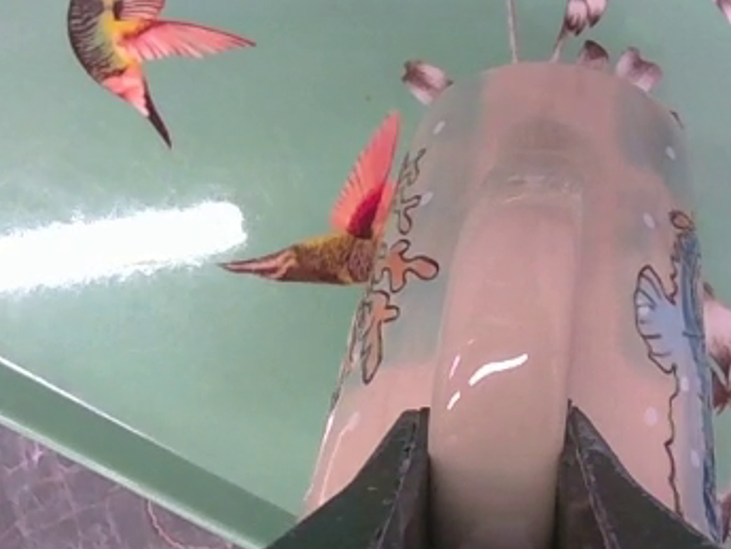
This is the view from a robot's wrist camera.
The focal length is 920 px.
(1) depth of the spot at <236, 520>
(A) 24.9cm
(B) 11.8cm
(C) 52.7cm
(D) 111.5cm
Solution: (A) 24.9cm
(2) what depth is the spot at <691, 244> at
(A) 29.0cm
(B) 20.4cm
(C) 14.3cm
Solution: (B) 20.4cm
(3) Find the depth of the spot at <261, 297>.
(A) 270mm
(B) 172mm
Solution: (A) 270mm
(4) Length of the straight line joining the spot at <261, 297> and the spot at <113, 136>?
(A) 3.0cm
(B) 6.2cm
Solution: (B) 6.2cm
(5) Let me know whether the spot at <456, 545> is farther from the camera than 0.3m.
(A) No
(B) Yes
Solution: (A) No
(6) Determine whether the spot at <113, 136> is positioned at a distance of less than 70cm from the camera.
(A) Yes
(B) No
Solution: (A) Yes
